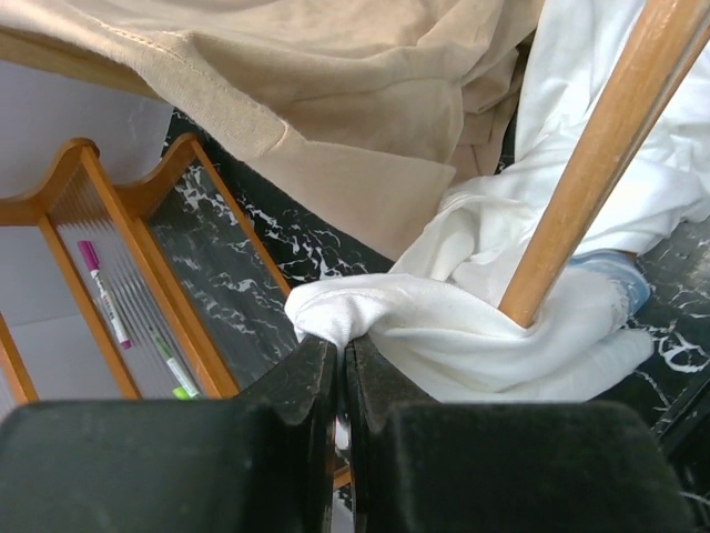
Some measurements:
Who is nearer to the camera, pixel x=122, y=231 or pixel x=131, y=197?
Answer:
pixel x=122, y=231
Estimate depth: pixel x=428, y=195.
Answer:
25.5 centimeters
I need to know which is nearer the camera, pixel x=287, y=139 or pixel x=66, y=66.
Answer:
pixel x=287, y=139
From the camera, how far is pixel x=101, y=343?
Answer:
50.4 centimeters
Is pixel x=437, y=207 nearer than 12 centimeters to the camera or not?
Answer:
no
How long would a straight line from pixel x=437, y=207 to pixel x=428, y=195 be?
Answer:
2.0 centimeters
